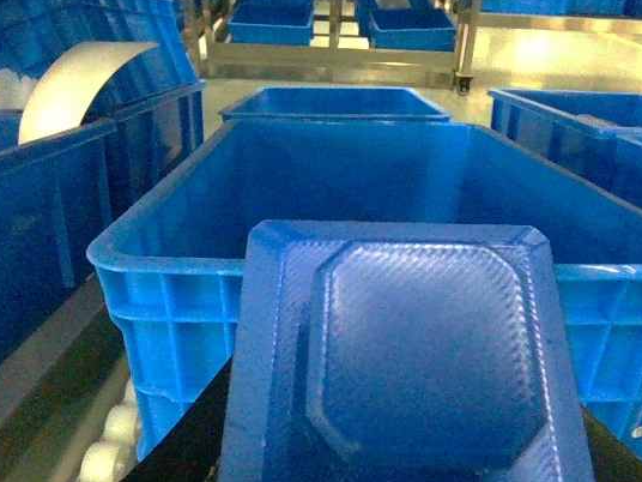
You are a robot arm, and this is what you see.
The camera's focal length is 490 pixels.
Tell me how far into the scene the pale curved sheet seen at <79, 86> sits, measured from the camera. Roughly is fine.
approx. 54 centimetres

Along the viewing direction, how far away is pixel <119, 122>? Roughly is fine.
approx. 62 centimetres

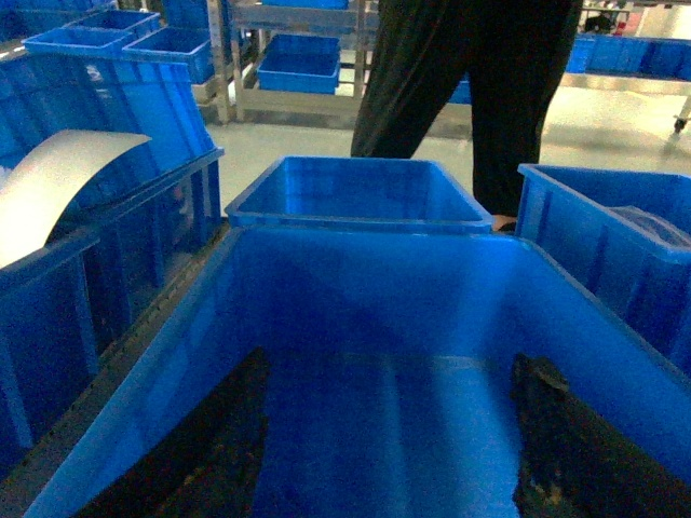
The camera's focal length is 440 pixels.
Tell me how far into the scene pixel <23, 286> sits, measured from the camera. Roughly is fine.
approx. 34 centimetres

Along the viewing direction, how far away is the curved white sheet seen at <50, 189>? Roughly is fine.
approx. 39 centimetres

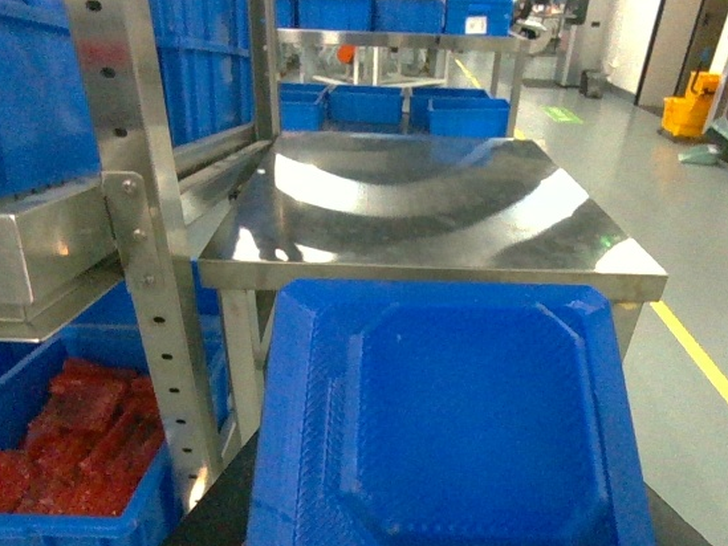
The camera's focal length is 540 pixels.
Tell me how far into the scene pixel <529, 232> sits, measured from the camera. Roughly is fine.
approx. 72 centimetres

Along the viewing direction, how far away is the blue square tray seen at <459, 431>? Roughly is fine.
approx. 6 centimetres

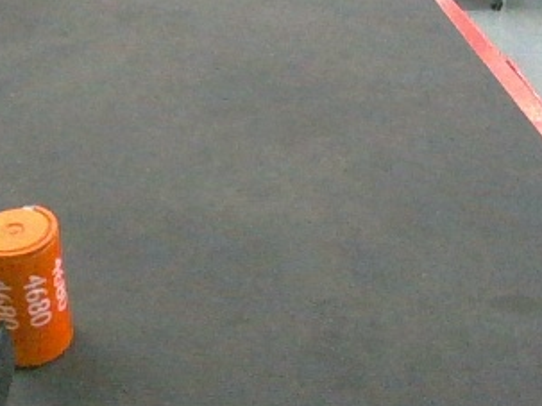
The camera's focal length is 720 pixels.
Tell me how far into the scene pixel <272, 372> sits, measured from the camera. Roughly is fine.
approx. 40 centimetres

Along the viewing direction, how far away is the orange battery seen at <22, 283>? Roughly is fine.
approx. 36 centimetres

